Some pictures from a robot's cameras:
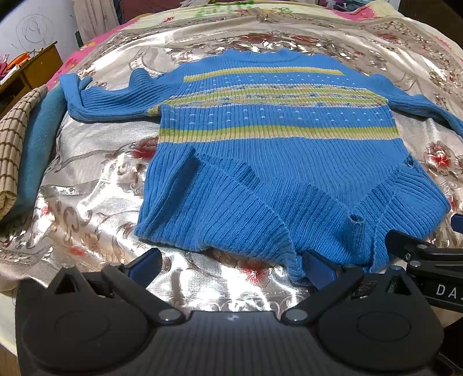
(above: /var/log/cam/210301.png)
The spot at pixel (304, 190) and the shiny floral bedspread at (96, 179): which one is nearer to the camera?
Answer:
the spot at pixel (304, 190)
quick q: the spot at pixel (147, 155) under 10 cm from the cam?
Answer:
no
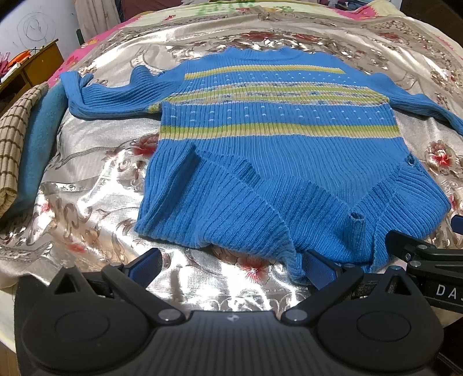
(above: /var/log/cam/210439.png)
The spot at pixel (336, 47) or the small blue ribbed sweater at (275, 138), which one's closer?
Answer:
the small blue ribbed sweater at (275, 138)
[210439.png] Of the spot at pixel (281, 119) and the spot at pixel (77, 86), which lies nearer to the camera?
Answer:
the spot at pixel (281, 119)
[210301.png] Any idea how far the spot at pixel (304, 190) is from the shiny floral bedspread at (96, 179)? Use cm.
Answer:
22 cm
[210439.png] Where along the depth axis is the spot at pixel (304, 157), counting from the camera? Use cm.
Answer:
20 cm
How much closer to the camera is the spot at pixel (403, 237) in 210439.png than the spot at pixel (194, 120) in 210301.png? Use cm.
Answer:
13 cm
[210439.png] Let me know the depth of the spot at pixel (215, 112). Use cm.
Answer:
25 cm
